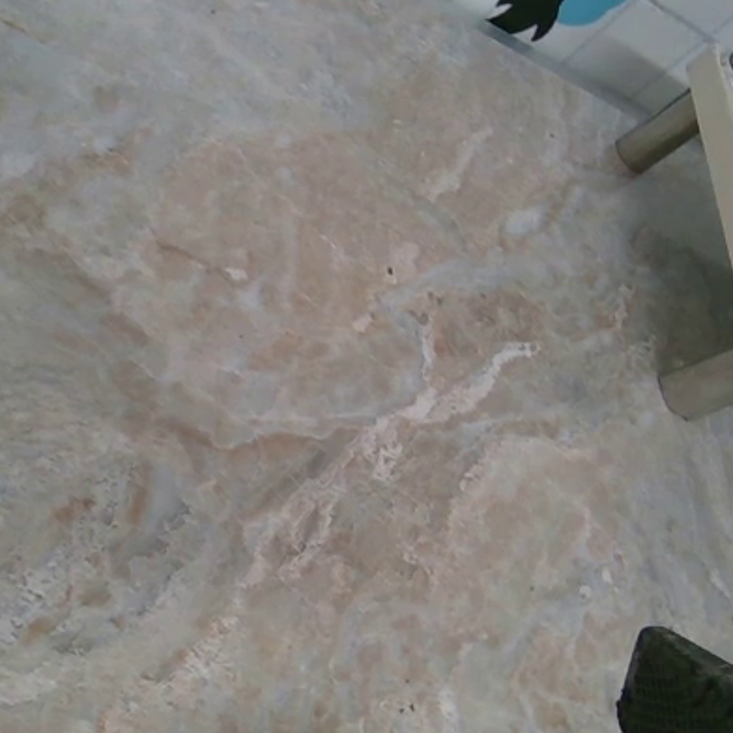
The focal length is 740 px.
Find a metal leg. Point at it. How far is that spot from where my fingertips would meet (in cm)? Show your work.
Where the fingertips would meet: at (269, 672), depth ≈ 9.6 cm
Metal leg: at (720, 380), depth ≈ 33.5 cm
Ahead = object depth − fingertip depth = 33.5 − 9.6 = 23.9 cm
Right of the fingertips ≈ 21.2 cm
Down from the fingertips ≈ -5.1 cm
Straight-line distance = √(ahead² + right² + down²) = √(23.9² + 21.2² + (-5.1)²) = 32.4 cm
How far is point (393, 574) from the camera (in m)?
0.250
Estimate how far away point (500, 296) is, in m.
0.328
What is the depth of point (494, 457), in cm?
29.2
